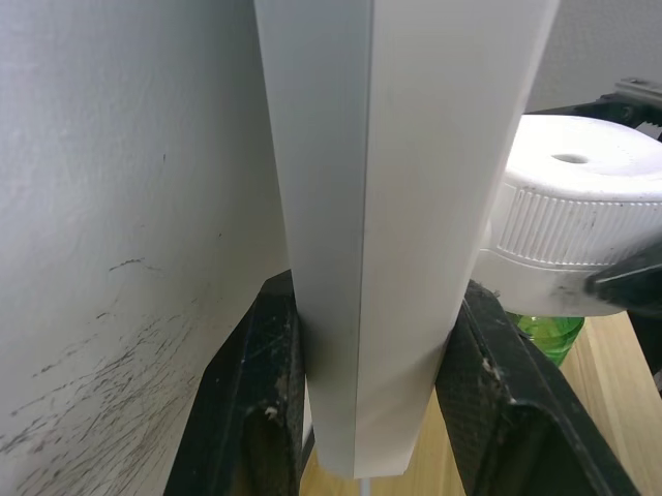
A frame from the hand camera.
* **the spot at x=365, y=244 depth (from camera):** 57mm
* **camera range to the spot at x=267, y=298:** 73mm
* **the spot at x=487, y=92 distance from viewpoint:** 49mm
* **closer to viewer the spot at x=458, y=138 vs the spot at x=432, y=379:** the spot at x=458, y=138
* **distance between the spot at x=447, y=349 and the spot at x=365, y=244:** 30mm
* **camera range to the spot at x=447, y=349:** 74mm
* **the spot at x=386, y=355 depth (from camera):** 71mm
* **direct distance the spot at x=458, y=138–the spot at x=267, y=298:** 42mm
